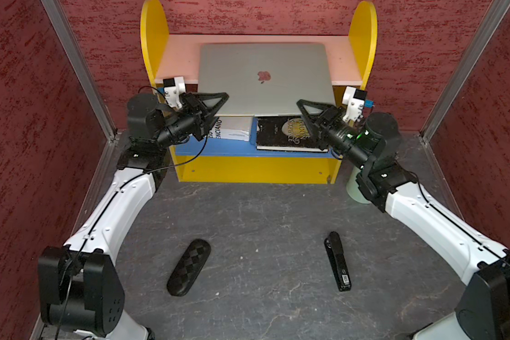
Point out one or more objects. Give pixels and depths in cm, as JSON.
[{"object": "white book", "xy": [228, 133], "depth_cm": 99.8}, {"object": "black stapler", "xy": [333, 242], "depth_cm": 90.1}, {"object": "black glasses case", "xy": [191, 264], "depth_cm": 87.5}]
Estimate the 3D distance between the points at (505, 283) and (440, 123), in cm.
89.7
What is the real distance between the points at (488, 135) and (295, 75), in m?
0.618
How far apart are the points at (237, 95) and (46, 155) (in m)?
0.562
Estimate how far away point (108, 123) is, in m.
1.210
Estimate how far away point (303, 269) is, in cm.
90.7
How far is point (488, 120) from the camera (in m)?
0.949
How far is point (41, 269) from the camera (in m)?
0.439
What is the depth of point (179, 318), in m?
0.826
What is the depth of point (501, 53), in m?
0.907
